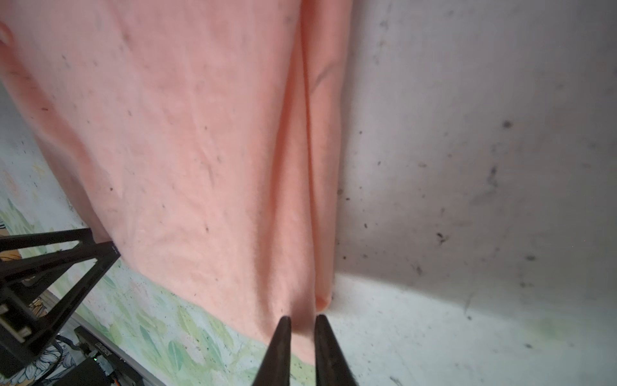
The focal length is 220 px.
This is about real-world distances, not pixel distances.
Distance (the spot at column 112, row 132, the spot at column 305, row 231):
13.6 cm
point-to-point distance the spot at column 409, row 127–the spot at column 368, row 349:
11.2 cm
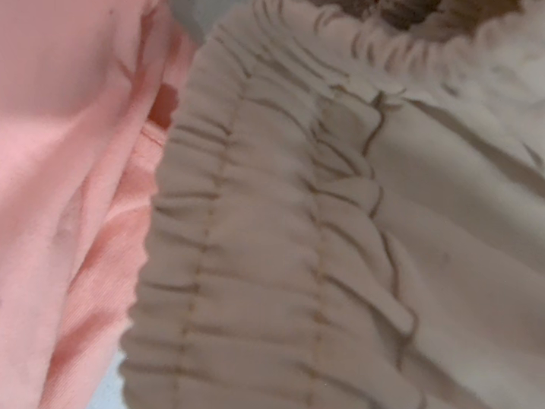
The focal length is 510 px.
Distance (the spot at column 42, row 236, the spot at column 105, row 254):
2.8 cm
point-to-point distance the spot at column 16, row 28–the spot at column 87, row 96:
2.3 cm
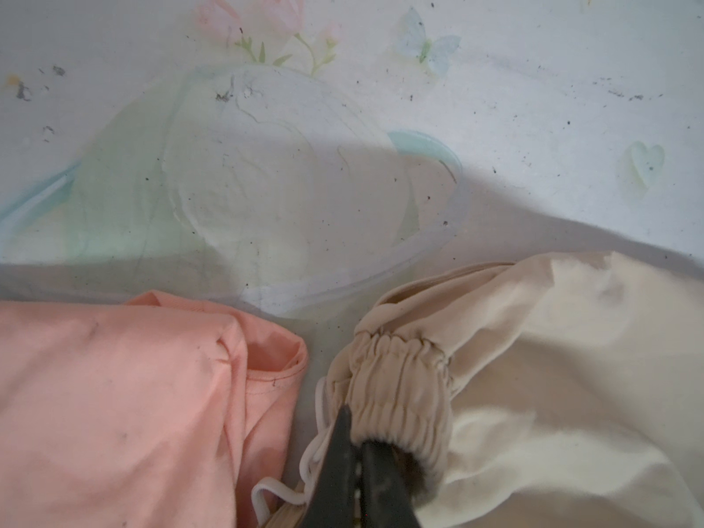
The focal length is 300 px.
Distance (the spot at column 655, row 213, the spot at column 59, row 264):
40.3 cm
point-to-point distance the spot at column 177, row 98–the spot at column 390, row 56:
13.2 cm
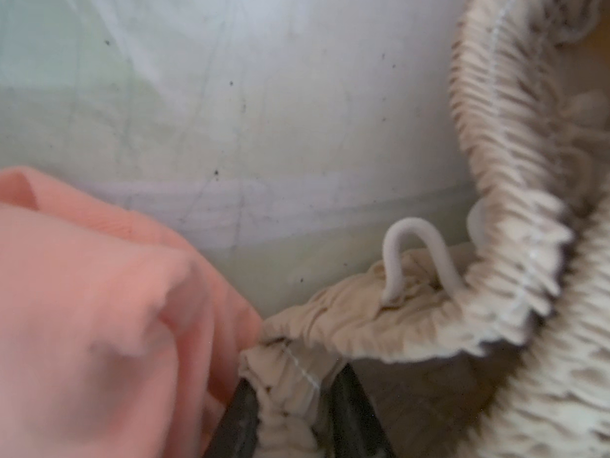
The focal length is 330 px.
Distance (the spot at column 157, row 29, the spot at column 265, row 382):
8.7 cm
point-to-point distance the spot at column 274, row 76–the spot at column 297, row 142:
1.8 cm
